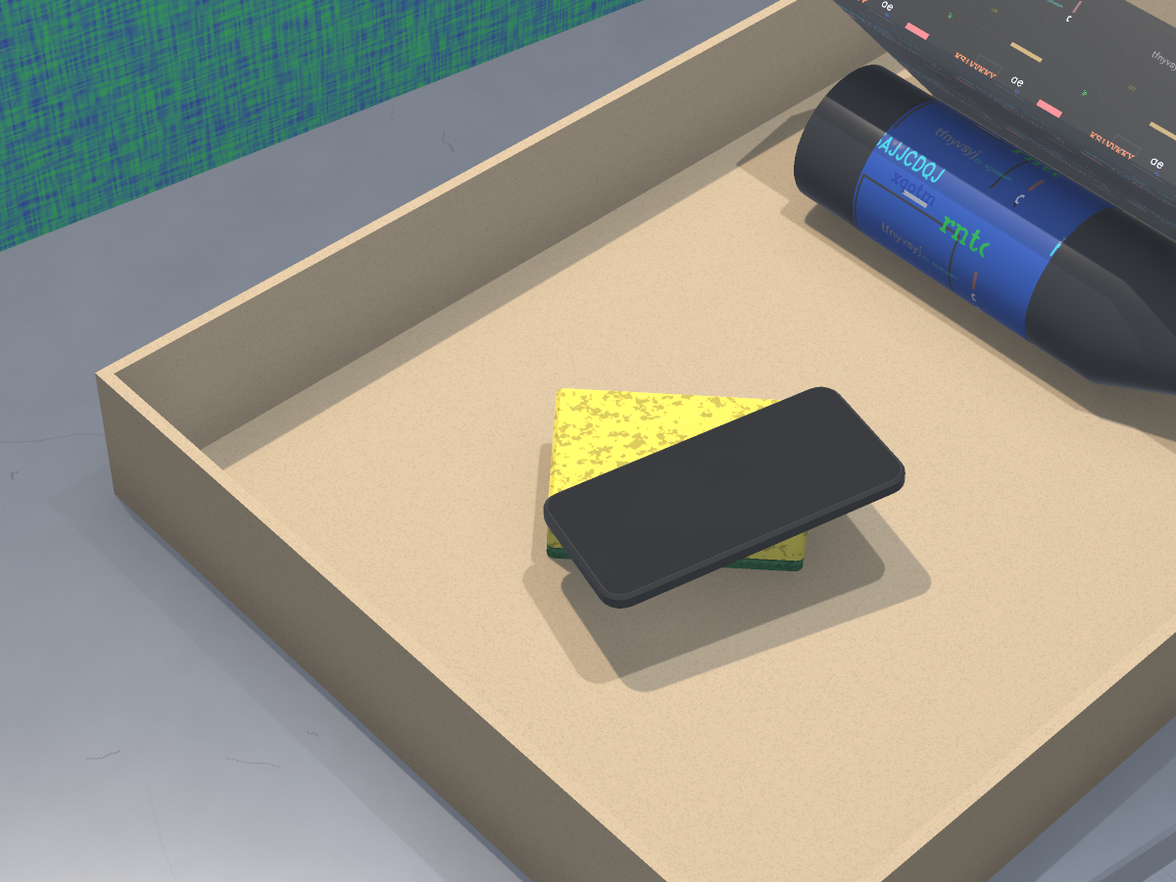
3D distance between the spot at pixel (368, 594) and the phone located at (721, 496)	159 mm
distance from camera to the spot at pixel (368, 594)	1010 mm
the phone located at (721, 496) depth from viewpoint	989 mm
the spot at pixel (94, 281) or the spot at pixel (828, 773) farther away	the spot at pixel (94, 281)
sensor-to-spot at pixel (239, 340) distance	1046 mm
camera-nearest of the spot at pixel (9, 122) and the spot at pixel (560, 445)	the spot at pixel (560, 445)
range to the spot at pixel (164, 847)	918 mm
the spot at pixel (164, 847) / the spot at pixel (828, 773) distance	268 mm
